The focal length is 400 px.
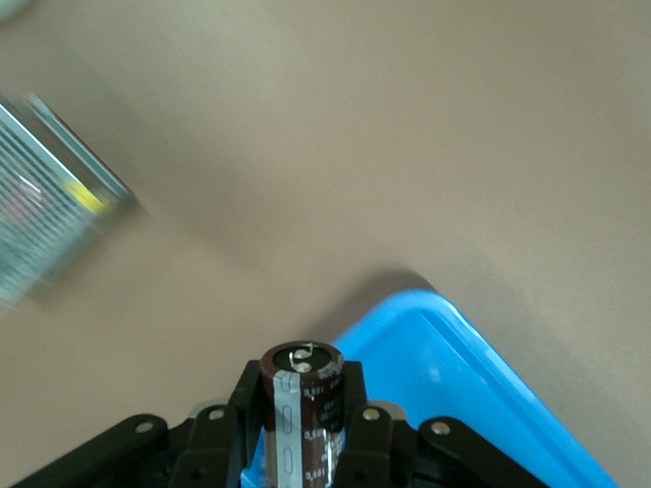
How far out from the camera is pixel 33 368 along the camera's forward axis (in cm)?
34.1

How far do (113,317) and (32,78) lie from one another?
0.635 ft

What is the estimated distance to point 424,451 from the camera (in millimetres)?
105

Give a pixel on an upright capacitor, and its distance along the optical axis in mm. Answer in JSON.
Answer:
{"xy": [302, 411], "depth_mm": 128}

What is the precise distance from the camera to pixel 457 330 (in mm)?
284

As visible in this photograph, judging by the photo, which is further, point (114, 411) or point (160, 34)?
point (114, 411)

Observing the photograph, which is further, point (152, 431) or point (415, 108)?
point (415, 108)

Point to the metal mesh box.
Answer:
(42, 202)

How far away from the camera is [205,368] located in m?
0.333

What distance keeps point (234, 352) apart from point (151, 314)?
7.5 cm

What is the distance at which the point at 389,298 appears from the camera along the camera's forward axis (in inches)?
12.38

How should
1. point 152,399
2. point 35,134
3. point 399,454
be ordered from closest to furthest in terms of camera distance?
point 399,454 < point 35,134 < point 152,399

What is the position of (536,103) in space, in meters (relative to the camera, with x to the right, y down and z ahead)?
(0.152, -0.101, 0.284)

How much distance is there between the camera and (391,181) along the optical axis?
299 mm

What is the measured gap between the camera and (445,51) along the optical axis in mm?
281

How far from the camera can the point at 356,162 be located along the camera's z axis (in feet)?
0.976

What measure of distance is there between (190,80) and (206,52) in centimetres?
2.3

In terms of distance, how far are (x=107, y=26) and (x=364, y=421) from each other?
32.4cm

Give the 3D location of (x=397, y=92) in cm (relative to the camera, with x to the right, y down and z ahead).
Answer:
(5.2, -11.0, 28.7)
